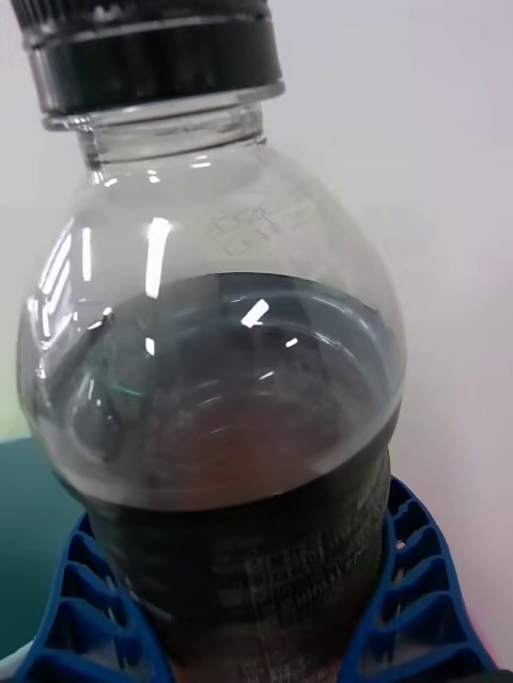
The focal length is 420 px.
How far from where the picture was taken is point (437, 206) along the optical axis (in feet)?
0.874

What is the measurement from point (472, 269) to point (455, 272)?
0.034 ft

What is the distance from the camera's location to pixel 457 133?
0.251 meters

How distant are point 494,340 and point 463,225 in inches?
3.18

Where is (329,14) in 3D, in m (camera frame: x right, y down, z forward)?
(0.045, -0.193, 0.242)

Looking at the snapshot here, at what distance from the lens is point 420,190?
266 mm

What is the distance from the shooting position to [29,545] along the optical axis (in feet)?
1.018

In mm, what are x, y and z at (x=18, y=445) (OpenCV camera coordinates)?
(-164, 71, 293)

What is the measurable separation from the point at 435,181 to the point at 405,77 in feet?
0.208

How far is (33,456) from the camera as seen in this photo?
0.966ft

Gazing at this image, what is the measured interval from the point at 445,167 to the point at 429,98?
0.133 feet

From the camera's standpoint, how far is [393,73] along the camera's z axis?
0.808 feet

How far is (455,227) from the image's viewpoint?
26.8 centimetres

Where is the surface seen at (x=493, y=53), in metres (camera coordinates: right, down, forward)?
(0.136, -0.165, 0.235)

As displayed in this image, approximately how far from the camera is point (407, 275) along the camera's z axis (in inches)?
11.19

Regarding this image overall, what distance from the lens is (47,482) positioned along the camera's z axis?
11.81 inches

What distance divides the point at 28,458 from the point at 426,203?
32.1cm
